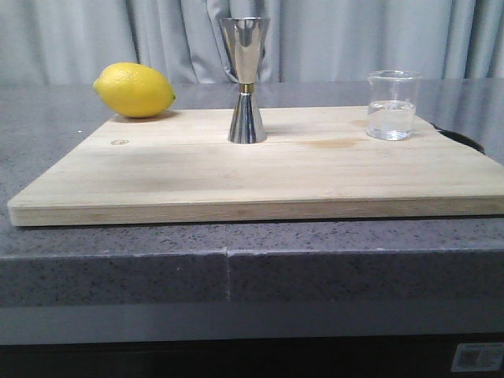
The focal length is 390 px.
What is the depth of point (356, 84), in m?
0.82
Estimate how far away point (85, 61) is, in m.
0.82
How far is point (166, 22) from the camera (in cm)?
76.0
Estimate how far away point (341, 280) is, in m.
0.25
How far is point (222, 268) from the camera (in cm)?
24.8
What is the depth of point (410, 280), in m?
0.25
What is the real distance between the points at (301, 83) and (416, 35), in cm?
25.2
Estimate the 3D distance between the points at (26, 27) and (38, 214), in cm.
68.0
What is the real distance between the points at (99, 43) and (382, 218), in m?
0.72
